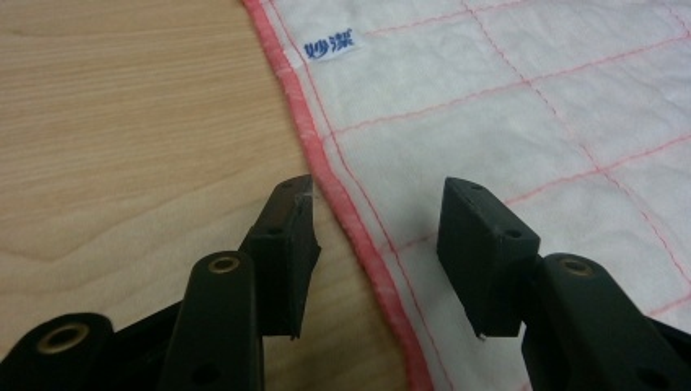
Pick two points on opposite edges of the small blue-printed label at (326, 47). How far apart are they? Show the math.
True size ~ 2.4 cm
Opposite edges: (304, 55), (354, 38)
Size in pixels = sqrt((354 - 304)**2 + (55 - 38)**2) = 53 px
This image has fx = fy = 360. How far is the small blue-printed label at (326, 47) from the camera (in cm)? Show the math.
Depth = focal length * true size / size in pixels = 360 * 2.4 / 53 = 16.3 cm
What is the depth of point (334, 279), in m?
0.10
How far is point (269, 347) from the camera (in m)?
0.10
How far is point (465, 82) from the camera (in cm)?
14.7
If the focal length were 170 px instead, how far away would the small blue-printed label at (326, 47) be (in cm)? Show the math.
Depth = focal length * true size / size in pixels = 170 * 2.4 / 53 = 7.7 cm
